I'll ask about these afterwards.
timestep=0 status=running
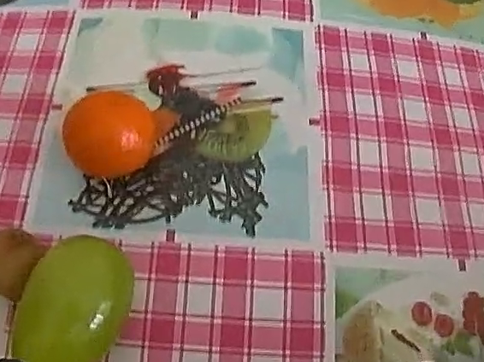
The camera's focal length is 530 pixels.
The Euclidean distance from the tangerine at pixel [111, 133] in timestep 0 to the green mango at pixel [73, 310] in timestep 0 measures 2.8 inches.
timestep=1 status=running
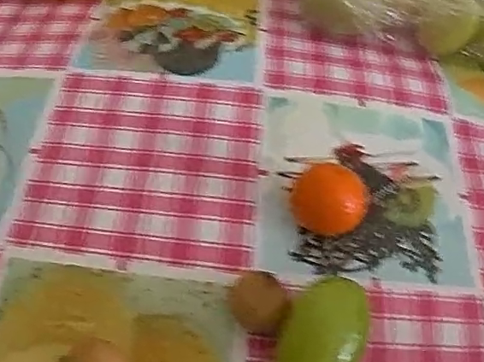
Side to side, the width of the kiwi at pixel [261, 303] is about 1.0 inches.
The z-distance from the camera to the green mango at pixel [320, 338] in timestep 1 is 7.9 inches.
